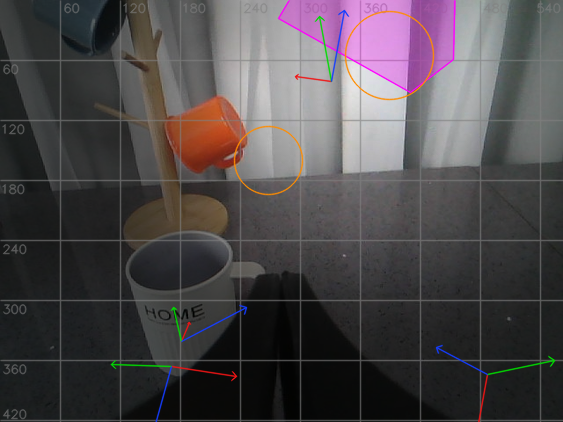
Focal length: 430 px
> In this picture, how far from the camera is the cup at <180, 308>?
32.0 centimetres
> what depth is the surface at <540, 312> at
41.0 centimetres
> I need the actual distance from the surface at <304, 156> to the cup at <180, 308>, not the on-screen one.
39.7 centimetres
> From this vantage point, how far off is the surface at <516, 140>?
68.5 centimetres
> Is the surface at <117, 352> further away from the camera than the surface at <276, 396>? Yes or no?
yes
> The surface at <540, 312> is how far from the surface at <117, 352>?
39.2 centimetres
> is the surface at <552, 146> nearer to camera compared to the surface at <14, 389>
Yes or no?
no
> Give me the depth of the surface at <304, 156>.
67.0 centimetres
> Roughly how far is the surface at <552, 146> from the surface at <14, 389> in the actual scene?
74.8 centimetres
